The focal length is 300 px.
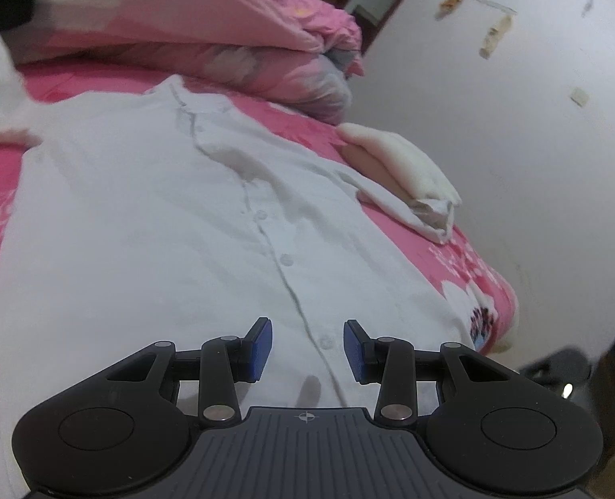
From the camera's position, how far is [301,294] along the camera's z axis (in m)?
0.231

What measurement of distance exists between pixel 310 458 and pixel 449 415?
3.5cm

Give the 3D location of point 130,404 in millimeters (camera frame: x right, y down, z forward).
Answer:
(-46, 40, 60)

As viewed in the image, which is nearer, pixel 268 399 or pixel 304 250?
pixel 268 399

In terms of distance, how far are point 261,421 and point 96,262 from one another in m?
0.165

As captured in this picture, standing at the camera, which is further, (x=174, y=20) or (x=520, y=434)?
(x=174, y=20)

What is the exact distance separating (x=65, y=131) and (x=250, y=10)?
42.0 centimetres

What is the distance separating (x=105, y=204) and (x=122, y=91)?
0.304 metres

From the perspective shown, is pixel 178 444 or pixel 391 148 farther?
pixel 391 148

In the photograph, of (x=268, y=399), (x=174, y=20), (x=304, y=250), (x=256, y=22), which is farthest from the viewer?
(x=256, y=22)

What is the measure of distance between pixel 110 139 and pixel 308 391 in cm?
30.9

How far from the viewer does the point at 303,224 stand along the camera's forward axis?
0.313 m

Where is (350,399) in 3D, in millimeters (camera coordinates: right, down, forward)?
(28, 97, 176)

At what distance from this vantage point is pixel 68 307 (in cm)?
13.0

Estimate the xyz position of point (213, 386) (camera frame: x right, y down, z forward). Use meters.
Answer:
(-0.027, 0.039, 0.077)

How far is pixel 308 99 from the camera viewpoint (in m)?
0.770

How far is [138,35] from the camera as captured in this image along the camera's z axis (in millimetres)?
381

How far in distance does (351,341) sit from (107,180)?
0.238 metres

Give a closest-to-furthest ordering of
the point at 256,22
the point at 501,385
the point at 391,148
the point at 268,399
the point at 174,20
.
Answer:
the point at 501,385 → the point at 268,399 → the point at 174,20 → the point at 256,22 → the point at 391,148

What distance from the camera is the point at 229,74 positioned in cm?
61.2

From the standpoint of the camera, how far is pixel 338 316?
0.760ft

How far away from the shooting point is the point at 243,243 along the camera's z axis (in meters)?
0.252

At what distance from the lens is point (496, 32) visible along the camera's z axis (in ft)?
3.712
